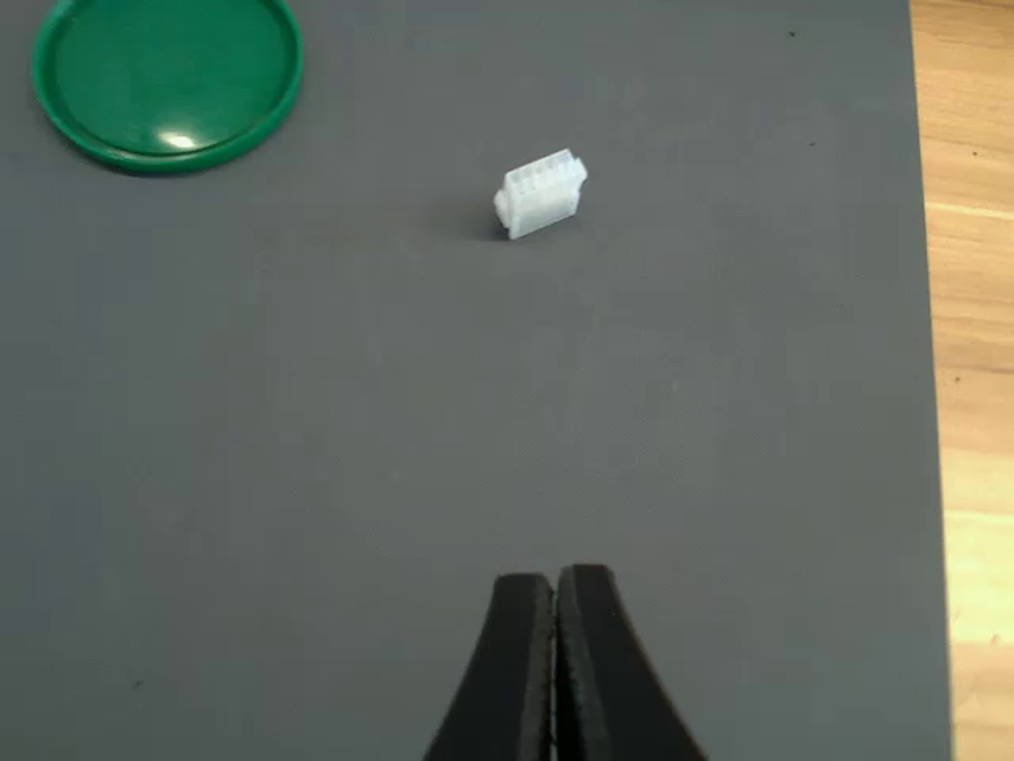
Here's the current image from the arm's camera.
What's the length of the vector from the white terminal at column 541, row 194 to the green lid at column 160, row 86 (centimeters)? Somewhere around 13.9 centimeters.
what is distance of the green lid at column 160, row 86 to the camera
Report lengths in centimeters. It's roughly 33.6 centimeters from the lens.
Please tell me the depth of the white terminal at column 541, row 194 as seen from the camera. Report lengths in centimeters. Maybe 31.4 centimeters.
